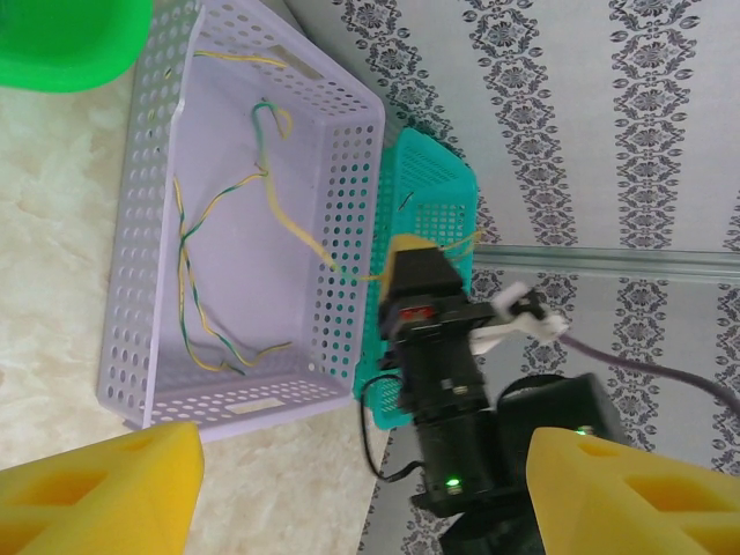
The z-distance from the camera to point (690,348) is 26.6 in.
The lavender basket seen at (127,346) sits 12.7 in from the camera.
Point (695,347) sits 26.5 in from the camera.
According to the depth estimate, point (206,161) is 16.3 in from the camera.
